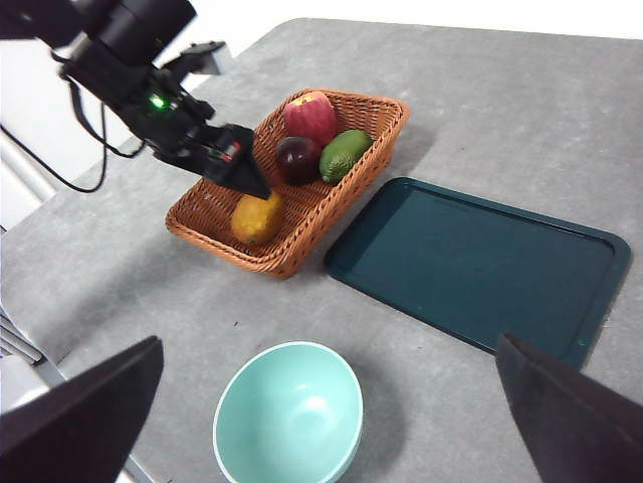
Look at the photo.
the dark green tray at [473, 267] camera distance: 450 mm
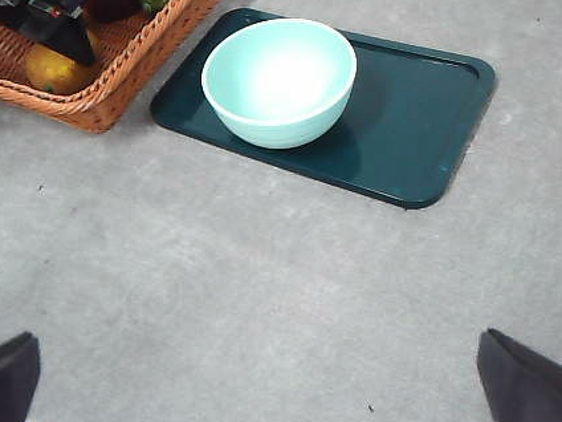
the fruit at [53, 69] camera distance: 515 mm
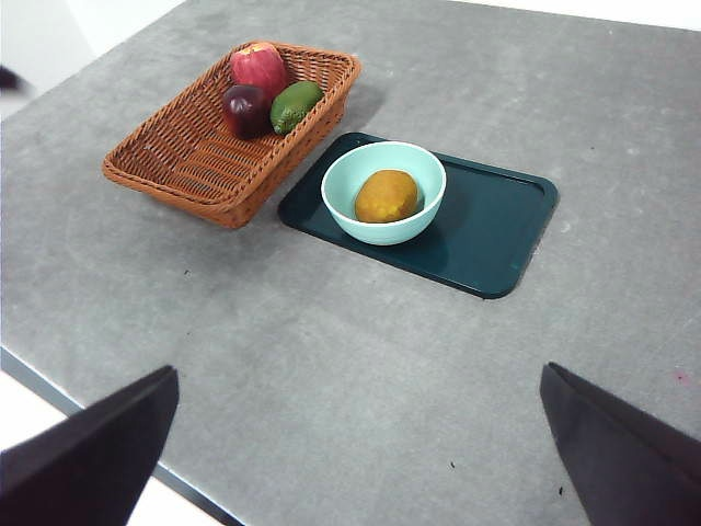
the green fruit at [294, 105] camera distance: 578 mm
